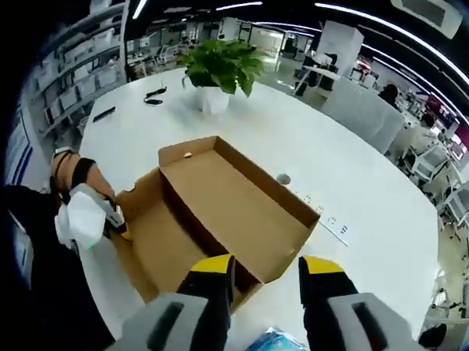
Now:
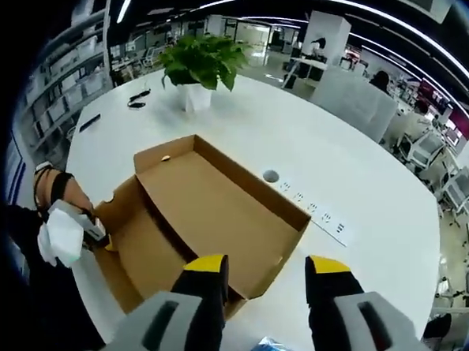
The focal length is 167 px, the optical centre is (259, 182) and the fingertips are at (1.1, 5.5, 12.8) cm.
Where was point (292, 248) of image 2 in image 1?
[302, 242]
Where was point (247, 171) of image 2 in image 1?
[264, 172]
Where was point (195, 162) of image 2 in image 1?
[215, 160]
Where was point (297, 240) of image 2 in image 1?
[307, 235]
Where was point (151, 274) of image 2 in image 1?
[168, 263]
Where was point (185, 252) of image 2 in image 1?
[202, 243]
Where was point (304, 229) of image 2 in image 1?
[313, 227]
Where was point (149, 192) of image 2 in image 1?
[173, 185]
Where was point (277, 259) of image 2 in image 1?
[289, 251]
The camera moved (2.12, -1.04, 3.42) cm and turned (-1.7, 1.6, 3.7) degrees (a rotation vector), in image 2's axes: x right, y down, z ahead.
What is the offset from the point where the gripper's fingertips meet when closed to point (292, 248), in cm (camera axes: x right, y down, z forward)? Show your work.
In image 1: (302, 242)
Lens distortion: small
Corrected for the turn = (302, 242) rotated by (1.7, -1.6, -3.7) degrees = (300, 233)
Parallax in y = 233 − 248 = -15 px
Pixels from centre = 233 − 182 = 51 px
Depth = (focal length × move down − pixels from centre × move ahead) / parallax = (167 × (-1.04) − 51 × 3.42) / (-15) = (-173.68 − 174.42) / (-15) = -348.1 / (-15) = 23.2 cm
Right of the camera ≈ 4.9 cm
Down from the camera ≈ 9.9 cm
From the fingertips = (right, down, depth) − fingertips = (4.9, 9.9, 23.2) − (1.1, 5.5, 12.8) = (3.8, 4.4, 10.4) cm
Between the fingers? no
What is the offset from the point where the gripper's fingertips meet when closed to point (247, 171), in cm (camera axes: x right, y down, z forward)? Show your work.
In image 1: (264, 172)
Lens distortion: too large to triangulate
Depth ≈ 29.4 cm
Right of the camera = (x − centre x) × depth / focal length = (247 − 259) × 29.4 / 167 = -2.1 cm
Down from the camera = (y − centre y) × depth / focal length = (171 − 182) × 29.4 / 167 = -1.9 cm
From the fingertips = (right, down, depth) − fingertips = (-2.1, -1.9, 29.4) − (1.1, 5.5, 12.8) = (-3.2, -7.4, 16.6) cm
Between the fingers? no
